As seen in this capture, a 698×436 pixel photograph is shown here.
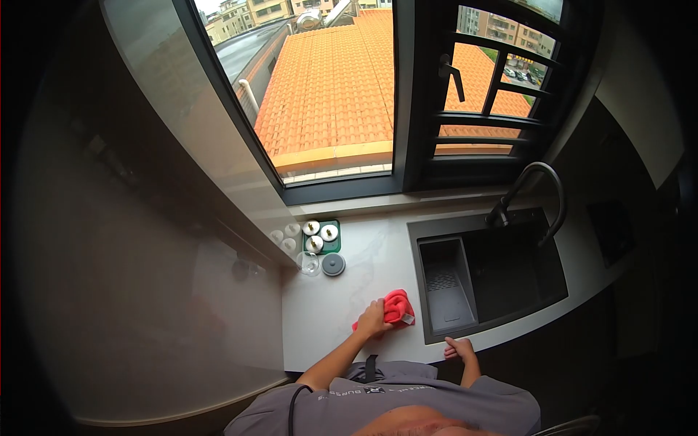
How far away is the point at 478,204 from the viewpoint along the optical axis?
0.85 m

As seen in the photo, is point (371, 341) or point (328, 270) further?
point (328, 270)

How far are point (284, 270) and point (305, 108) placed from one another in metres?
4.92

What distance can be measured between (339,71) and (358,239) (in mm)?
6656

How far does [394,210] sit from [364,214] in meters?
0.12

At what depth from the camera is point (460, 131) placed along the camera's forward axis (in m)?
3.94

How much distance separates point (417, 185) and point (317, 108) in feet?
15.73

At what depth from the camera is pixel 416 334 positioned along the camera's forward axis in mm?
682

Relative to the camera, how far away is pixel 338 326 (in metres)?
0.71

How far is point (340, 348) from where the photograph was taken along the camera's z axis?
1.673ft

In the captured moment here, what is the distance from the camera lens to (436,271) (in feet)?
3.04

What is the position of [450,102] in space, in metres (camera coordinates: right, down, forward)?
(2.364, -2.884, 4.463)

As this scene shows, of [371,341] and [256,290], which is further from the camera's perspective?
[256,290]

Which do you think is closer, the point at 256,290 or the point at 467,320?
the point at 467,320

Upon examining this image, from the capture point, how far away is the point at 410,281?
30.15 inches

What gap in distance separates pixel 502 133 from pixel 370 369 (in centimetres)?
542.2

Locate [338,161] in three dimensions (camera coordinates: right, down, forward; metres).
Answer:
(-0.289, -1.215, 4.346)

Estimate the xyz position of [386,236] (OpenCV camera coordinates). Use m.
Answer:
(0.130, 0.055, 0.857)

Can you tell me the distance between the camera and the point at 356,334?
55.2cm

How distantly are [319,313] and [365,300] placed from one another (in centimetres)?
17.1

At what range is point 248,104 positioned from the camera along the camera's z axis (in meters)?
5.82
